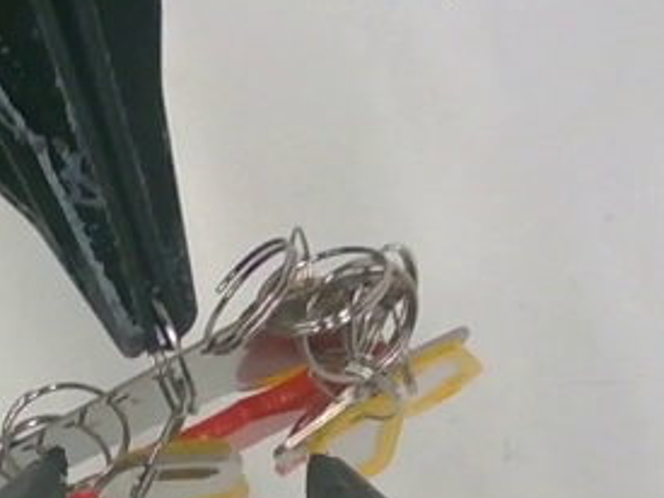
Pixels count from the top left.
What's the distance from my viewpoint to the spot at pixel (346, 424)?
6.8 inches
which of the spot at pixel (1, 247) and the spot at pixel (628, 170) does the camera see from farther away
The spot at pixel (628, 170)
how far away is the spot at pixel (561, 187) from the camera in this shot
17.4 inches
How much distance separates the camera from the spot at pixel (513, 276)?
16.4 inches
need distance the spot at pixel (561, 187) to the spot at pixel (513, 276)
2.0 inches
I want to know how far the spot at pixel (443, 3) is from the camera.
18.8 inches
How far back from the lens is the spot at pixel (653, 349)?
16.3 inches
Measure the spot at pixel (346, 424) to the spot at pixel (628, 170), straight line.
12.3 inches
